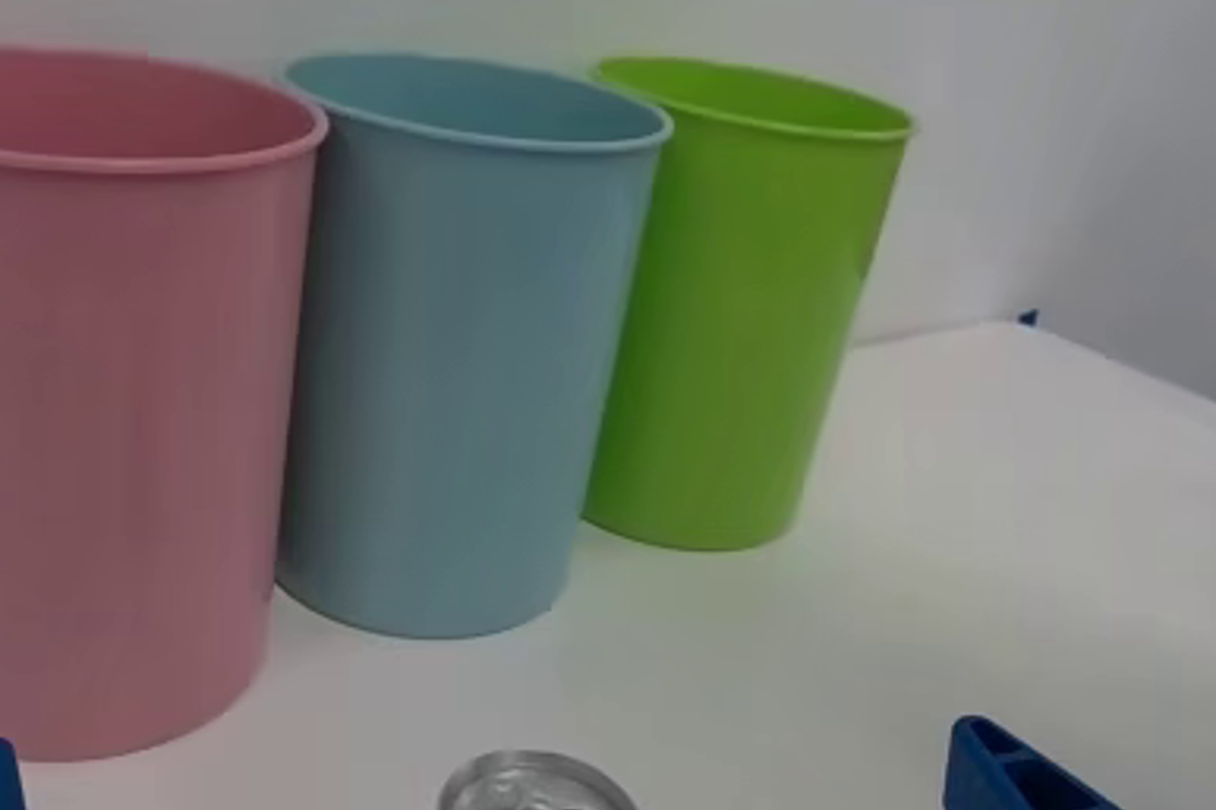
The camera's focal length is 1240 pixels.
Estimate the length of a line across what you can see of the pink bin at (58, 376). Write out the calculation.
Actual span ≈ 26.7 cm
Opposite edges: (67, 52), (67, 761)
Apparent span = 761 − 52 = 709 px
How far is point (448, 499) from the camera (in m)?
0.511
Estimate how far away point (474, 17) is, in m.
0.606
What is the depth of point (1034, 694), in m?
0.561
